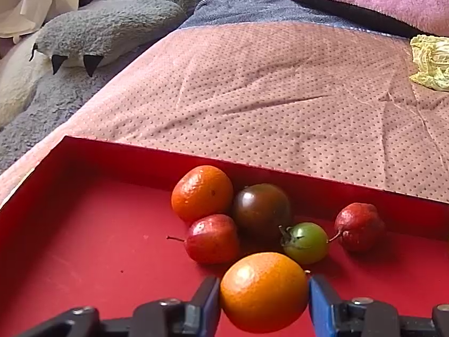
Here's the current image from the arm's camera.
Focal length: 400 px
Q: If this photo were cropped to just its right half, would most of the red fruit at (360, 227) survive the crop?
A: yes
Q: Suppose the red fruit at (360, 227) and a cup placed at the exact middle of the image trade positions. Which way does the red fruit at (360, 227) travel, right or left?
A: left
